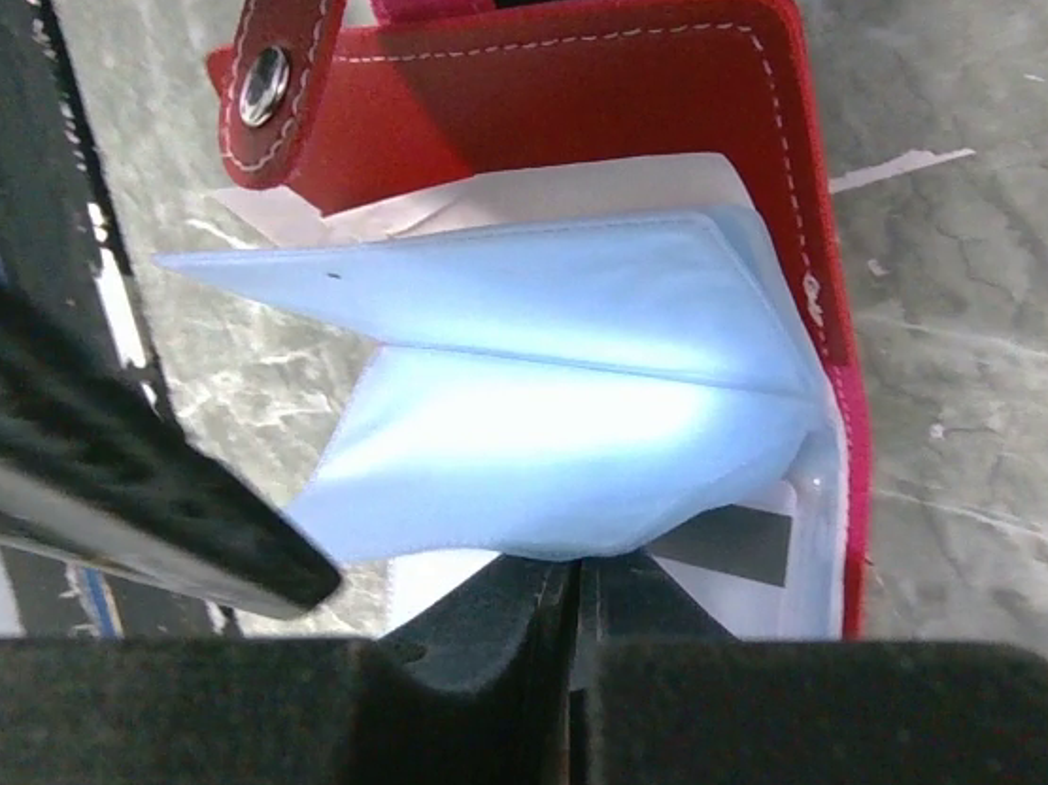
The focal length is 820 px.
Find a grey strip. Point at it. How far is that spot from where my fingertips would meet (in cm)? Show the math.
Where the fingertips would meet: at (587, 501), depth ≈ 14.9 cm
Grey strip: at (739, 544), depth ≈ 14.5 cm
Forward = object depth - fingertip depth = 14.5 - 14.9 = -0.4 cm
Right of the fingertips ≈ 2.7 cm
Down from the fingertips ≈ 0.7 cm
Total distance = √(forward² + right² + down²) = √((-0.4)² + 2.7² + 0.7²) = 2.8 cm
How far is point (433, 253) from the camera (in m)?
0.119
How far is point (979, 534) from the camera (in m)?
0.136
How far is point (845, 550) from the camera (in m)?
0.138
